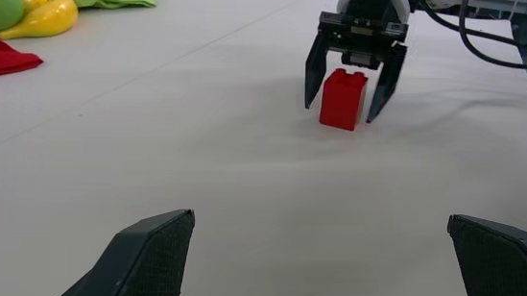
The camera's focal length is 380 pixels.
Longest side of the red cube at pixel 342,100 — how long in cm? No need to be exact. Reply in plain English.
5 cm, roughly.
Would a 4.4 cm slot accommodate the red cube at pixel 342,100 widthwise?
yep
